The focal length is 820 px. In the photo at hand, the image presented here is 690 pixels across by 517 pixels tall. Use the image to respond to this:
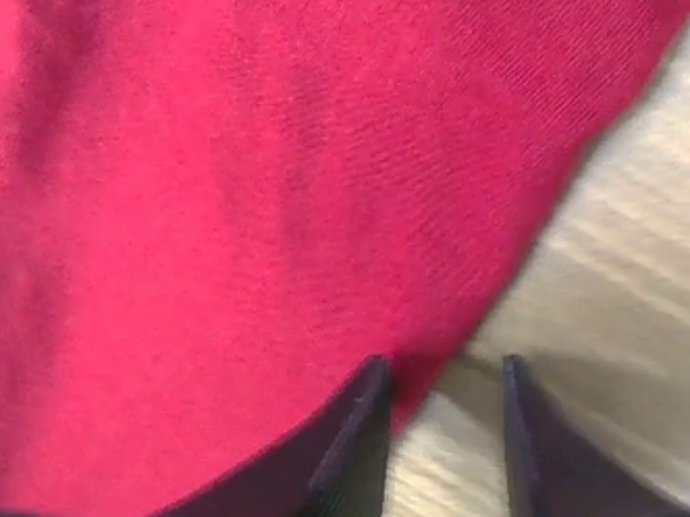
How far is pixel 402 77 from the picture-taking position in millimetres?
141

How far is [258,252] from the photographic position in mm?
163

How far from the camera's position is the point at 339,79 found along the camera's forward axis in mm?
146

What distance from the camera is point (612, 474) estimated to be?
87 millimetres

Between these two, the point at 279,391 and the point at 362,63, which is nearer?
the point at 362,63

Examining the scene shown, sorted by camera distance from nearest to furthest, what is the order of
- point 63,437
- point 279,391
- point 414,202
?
point 414,202, point 279,391, point 63,437

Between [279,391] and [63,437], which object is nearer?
[279,391]

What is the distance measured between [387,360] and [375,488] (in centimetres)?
3.6

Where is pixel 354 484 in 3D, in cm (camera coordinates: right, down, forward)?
(0.1, 2.9, 10.6)

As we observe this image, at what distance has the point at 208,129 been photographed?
0.526 ft

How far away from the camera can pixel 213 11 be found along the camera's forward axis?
153mm

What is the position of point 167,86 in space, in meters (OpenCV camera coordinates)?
(-0.033, -0.033, 0.162)

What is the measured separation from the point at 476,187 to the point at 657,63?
0.037 metres

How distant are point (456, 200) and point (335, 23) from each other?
3.7cm

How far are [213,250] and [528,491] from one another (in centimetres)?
9.7

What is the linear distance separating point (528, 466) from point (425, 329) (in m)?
0.062

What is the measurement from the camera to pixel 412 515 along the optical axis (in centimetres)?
16.8

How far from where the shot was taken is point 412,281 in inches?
5.96

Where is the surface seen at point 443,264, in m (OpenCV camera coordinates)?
(0.018, 0.001, 0.148)

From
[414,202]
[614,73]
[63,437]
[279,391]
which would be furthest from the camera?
[63,437]

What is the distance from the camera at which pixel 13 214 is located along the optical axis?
18.5 cm

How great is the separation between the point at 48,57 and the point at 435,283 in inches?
3.52

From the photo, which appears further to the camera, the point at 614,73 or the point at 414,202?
the point at 414,202
